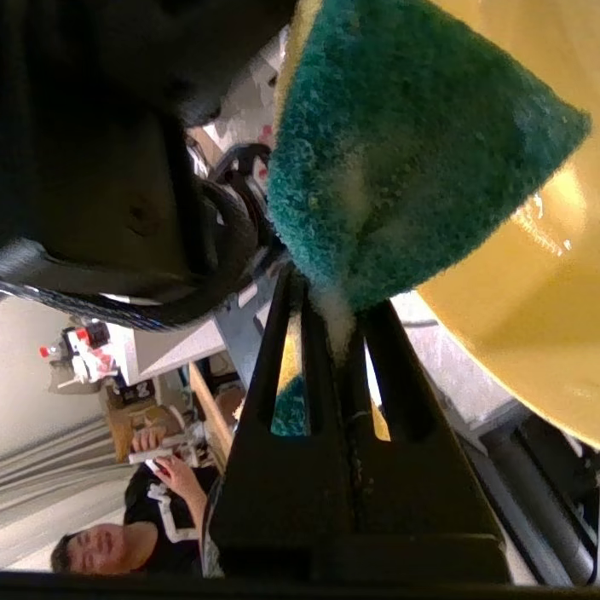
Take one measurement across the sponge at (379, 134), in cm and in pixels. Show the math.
Physical span ≈ 4.6 cm
Edges: (282, 238), (475, 33)
Span in pixels = √((475 - 282)² + (238 - 33)²) = 282 px
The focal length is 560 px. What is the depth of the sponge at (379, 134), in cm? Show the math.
Depth = focal length · physical span / span in pixels = 560 · 4.6 / 282 = 9.1 cm
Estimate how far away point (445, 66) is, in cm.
9.1
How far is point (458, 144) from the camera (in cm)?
9.3
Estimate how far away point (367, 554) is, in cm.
6.6
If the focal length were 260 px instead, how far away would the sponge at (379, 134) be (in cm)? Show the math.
Depth = focal length · physical span / span in pixels = 260 · 4.6 / 282 = 4.2 cm
